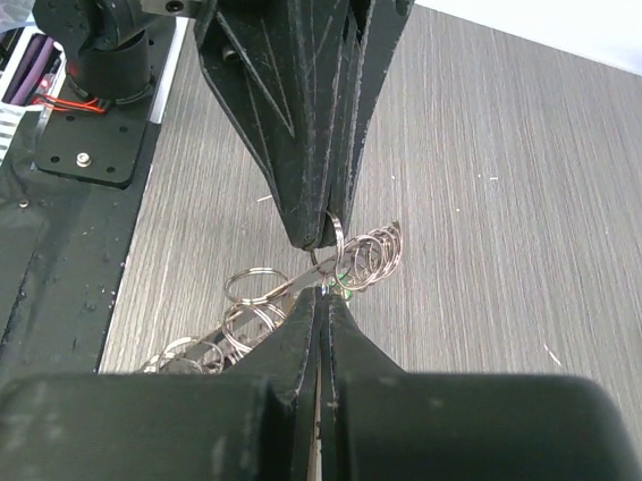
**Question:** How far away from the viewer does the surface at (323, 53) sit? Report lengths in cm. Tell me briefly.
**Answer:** The surface at (323, 53) has a depth from the camera of 12.4 cm.

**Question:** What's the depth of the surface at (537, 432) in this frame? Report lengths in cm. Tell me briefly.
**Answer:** From the lens, the surface at (537, 432) is about 3.1 cm away.

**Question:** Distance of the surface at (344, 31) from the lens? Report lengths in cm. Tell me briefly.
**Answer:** From where the picture was taken, the surface at (344, 31) is about 12.6 cm away.

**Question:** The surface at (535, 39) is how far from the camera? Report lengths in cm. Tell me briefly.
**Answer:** Along the camera's viewing axis, the surface at (535, 39) is 60.1 cm out.

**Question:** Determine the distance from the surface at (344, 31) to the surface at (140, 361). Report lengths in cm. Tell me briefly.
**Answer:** Between the surface at (344, 31) and the surface at (140, 361), the distance is 26.2 cm.

